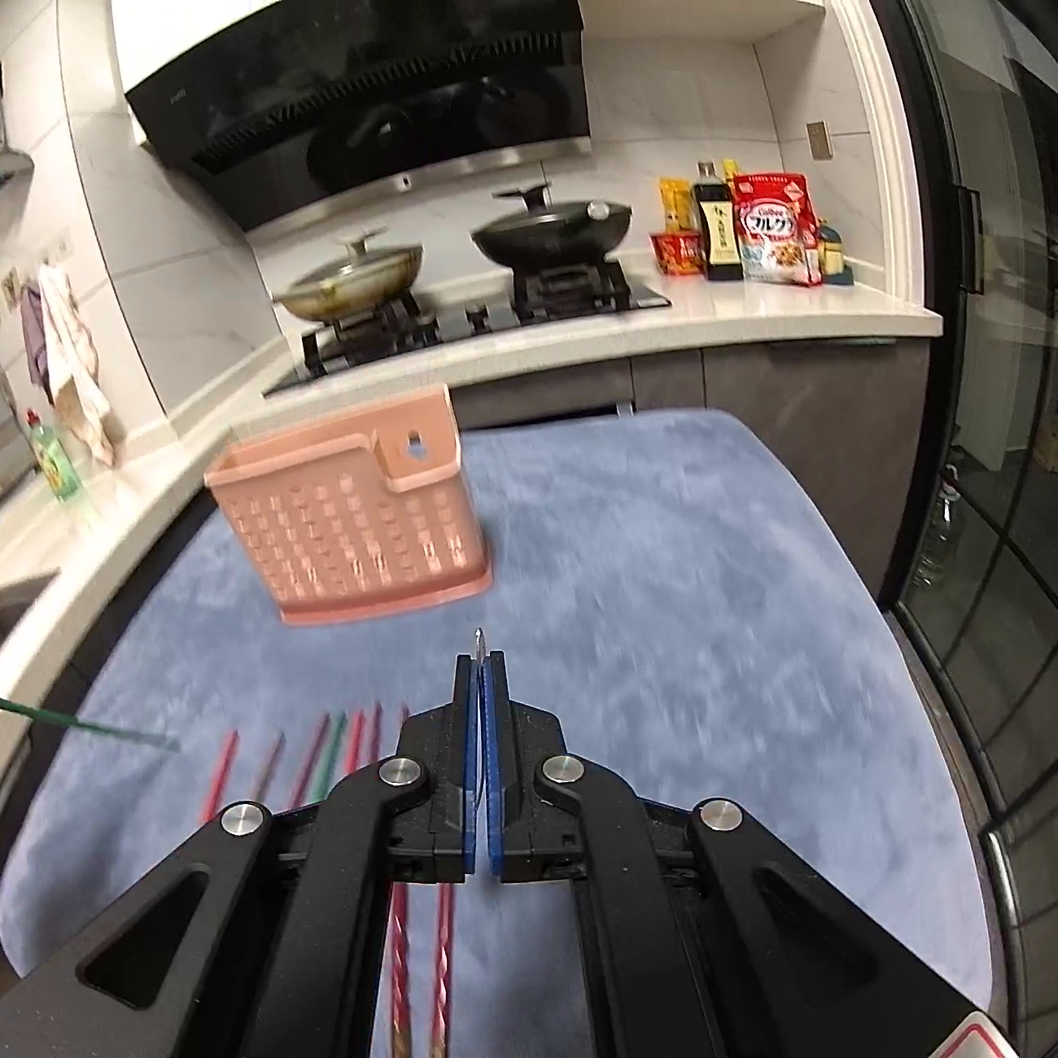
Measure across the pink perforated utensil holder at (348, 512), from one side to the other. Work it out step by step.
Actual span ≈ 16.0 cm
Edges: (322, 418), (371, 616)
Span in pixels = √((371 − 322)² + (616 − 418)²) = 204 px
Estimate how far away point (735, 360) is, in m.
0.691
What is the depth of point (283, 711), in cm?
33.2
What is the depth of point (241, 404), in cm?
89.4
